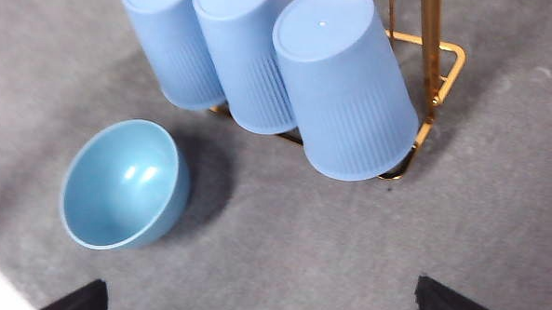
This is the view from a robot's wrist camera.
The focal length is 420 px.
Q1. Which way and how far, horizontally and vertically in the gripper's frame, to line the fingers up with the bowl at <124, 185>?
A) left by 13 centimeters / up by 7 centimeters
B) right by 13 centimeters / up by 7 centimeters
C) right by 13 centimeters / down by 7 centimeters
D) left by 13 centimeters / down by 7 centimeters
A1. D) left by 13 centimeters / down by 7 centimeters

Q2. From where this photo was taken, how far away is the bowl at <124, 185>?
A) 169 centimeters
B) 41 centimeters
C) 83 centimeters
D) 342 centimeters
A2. B) 41 centimeters

